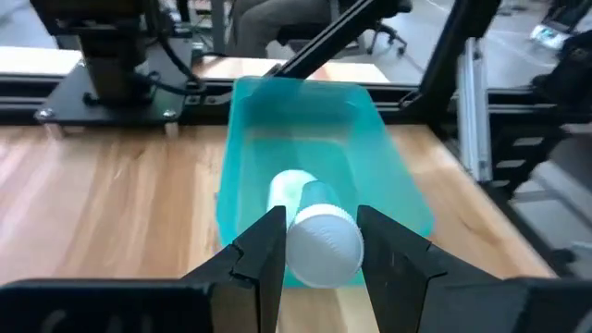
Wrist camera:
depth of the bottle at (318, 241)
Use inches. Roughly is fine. 4 in
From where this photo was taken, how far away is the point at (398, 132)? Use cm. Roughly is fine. 37 cm
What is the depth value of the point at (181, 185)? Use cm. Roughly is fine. 27 cm
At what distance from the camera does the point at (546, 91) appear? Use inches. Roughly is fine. 18 in
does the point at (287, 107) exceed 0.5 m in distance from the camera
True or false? false
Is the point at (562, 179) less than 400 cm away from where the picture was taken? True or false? true
